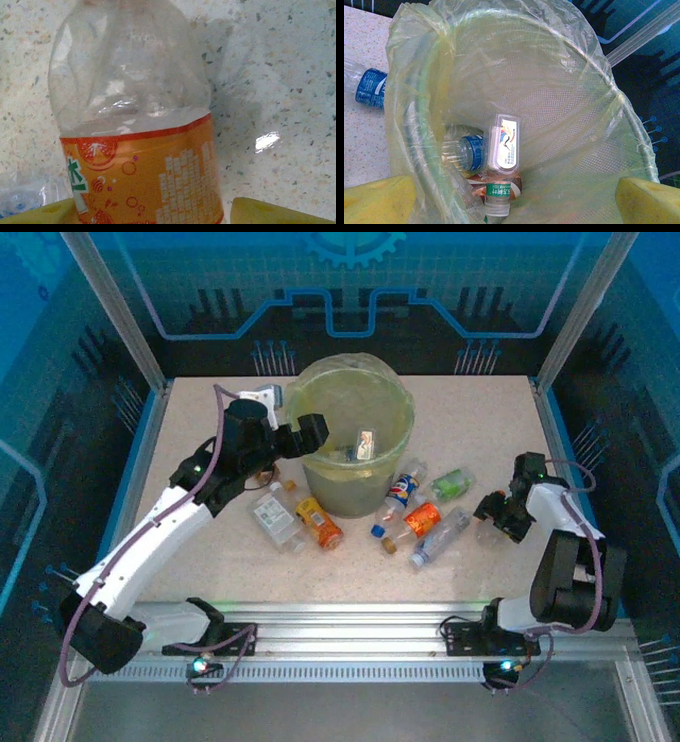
The orange-label bottle @ (142, 175) sits 3.1 cm from the gripper's fingertips.
